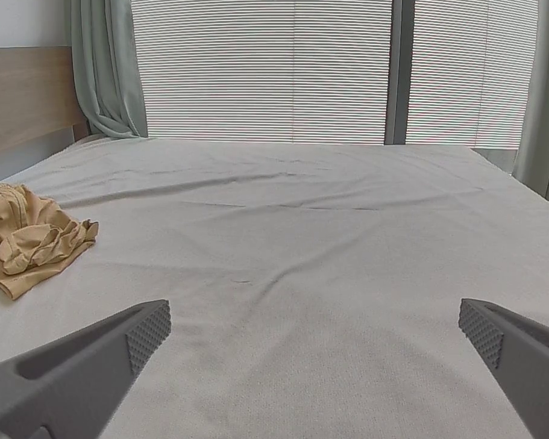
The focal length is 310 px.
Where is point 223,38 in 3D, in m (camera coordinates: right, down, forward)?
(-0.270, -0.860, 1.345)

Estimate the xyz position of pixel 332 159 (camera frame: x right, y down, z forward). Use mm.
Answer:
(226, -230, 1194)

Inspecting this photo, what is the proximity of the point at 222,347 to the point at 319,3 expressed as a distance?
4.762 ft

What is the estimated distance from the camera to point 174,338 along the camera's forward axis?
469 mm

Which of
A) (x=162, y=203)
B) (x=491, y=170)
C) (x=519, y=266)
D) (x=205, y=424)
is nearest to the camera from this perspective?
(x=205, y=424)

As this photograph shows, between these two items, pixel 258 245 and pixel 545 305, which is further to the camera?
pixel 258 245

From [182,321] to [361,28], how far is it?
1430mm

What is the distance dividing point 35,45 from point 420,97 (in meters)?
1.836

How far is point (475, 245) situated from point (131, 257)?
73.9 cm

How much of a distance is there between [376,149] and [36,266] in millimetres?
1245

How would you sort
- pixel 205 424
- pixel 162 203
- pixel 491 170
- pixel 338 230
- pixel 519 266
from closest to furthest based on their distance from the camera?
pixel 205 424 < pixel 519 266 < pixel 338 230 < pixel 162 203 < pixel 491 170

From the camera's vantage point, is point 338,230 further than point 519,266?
Yes

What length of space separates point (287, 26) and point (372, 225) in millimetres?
1100

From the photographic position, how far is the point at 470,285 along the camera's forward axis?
0.509m

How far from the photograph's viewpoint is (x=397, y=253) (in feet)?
2.049

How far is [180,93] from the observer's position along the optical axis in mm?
1490

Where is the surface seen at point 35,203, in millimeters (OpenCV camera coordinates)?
(-557, -10, 647)

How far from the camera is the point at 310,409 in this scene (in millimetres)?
360

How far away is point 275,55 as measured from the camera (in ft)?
4.484

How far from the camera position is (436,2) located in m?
1.075

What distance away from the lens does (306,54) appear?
1.352 meters

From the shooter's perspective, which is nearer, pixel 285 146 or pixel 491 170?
pixel 491 170

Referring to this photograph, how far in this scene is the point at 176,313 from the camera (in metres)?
0.516
